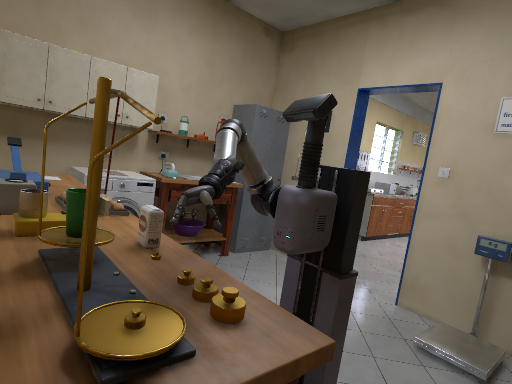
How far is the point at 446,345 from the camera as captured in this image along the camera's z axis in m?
2.288

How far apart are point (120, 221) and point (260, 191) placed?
55.8 centimetres

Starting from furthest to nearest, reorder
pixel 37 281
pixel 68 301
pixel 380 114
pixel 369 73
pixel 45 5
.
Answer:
pixel 380 114 > pixel 369 73 > pixel 45 5 > pixel 37 281 > pixel 68 301

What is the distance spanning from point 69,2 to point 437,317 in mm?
4204

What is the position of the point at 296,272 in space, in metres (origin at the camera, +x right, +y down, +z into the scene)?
(0.157, 0.312, 1.254)

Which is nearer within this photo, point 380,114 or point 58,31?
point 58,31

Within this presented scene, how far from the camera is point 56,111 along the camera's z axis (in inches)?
102.62

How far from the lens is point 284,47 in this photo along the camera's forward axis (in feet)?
14.368

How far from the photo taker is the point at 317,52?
3.951 metres

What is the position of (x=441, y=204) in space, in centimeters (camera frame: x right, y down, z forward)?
(162.8, 11.0, 284.0)

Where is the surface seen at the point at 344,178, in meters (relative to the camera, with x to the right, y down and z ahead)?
(0.306, -0.047, 1.118)

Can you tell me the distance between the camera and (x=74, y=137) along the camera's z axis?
300.2cm

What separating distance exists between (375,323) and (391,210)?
3957 millimetres

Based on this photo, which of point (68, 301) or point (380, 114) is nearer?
point (68, 301)

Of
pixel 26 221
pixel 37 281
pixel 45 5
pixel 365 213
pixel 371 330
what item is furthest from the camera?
pixel 365 213

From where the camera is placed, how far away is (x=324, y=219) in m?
1.056

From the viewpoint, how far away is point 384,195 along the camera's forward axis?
5864 mm

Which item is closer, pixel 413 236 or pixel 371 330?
pixel 371 330

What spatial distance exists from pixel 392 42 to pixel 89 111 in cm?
294.4

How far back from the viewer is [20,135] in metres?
2.738

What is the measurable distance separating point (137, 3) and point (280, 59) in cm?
196.1

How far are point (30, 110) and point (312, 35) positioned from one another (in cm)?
317.0

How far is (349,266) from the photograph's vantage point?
3.773ft
